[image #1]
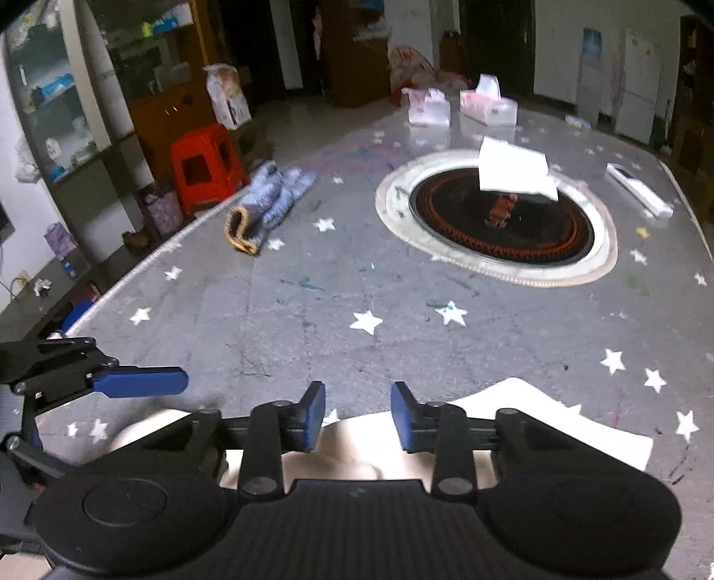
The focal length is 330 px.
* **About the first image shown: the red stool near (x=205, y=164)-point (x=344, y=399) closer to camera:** point (x=344, y=399)
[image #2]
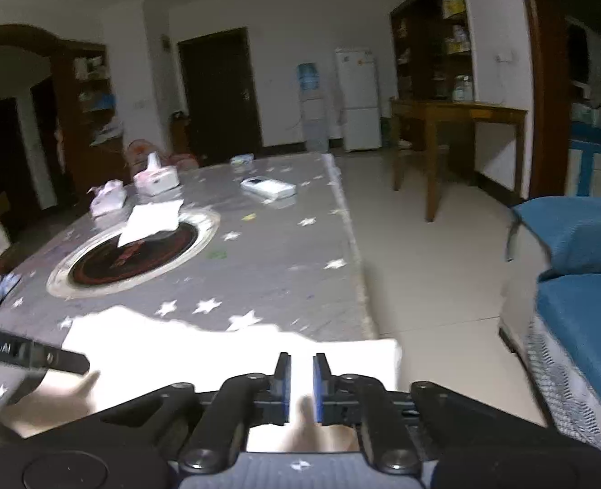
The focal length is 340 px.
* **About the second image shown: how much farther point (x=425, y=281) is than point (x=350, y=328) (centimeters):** 122.7
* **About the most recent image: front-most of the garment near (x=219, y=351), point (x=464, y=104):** garment near (x=219, y=351)
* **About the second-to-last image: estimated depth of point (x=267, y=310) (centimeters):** 27.9
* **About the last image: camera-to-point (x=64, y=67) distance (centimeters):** 268.4
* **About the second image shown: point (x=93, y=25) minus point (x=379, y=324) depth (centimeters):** 166.7
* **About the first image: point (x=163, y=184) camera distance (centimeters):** 155.9
